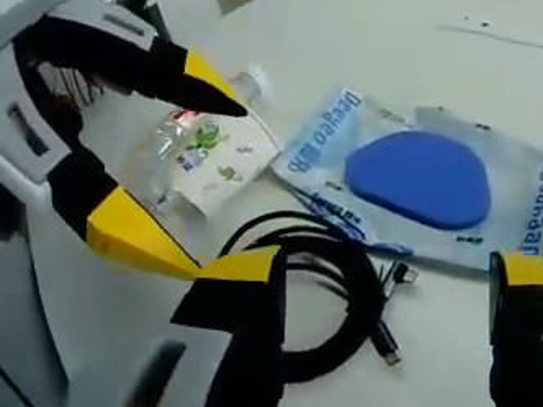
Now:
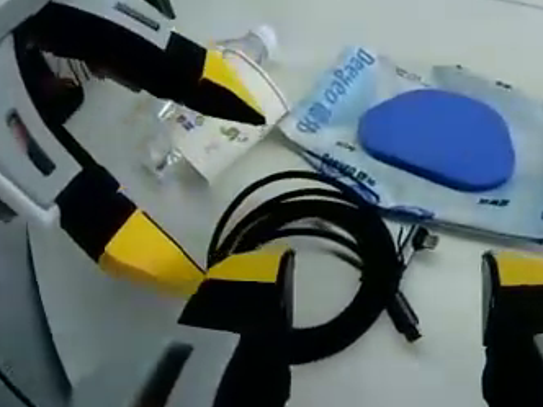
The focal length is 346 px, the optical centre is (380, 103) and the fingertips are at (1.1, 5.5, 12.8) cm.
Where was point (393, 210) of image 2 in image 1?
[376, 247]
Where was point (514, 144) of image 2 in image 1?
[490, 184]
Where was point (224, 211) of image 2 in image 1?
[223, 247]
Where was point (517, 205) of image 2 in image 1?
[491, 242]
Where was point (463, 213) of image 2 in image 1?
[441, 250]
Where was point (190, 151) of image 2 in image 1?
[189, 189]
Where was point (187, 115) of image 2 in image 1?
[185, 156]
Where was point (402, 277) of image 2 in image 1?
[384, 309]
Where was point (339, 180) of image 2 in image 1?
[327, 219]
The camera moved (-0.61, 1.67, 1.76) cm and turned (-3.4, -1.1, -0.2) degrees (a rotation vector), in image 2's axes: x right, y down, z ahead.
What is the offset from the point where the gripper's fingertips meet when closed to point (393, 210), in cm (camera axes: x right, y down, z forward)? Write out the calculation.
Same point in image 1: (376, 247)
Lens distortion: too large to triangulate
Depth by eye ≈ 19.0 cm
Right of the camera = (x - centre x) · depth / focal length = (393 - 380) · 19.0 / 346 = 0.7 cm
Down from the camera = (y - centre y) · depth / focal length = (210 - 103) · 19.0 / 346 = 5.9 cm
From the fingertips = (right, down, depth) - fingertips = (0.7, 5.9, 19.0) - (1.1, 5.5, 12.8) = (-0.4, 0.4, 6.2) cm
Between the fingers? no
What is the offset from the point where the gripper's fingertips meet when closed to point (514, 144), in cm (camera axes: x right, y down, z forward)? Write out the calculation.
Same point in image 1: (490, 184)
Lens distortion: too large to triangulate
Depth by eye ≈ 21.3 cm
Right of the camera ≈ 8.8 cm
Down from the camera ≈ 2.7 cm
From the fingertips = (right, down, depth) - fingertips = (8.8, 2.7, 21.3) - (1.1, 5.5, 12.8) = (7.7, -2.8, 8.5) cm
Between the fingers? no
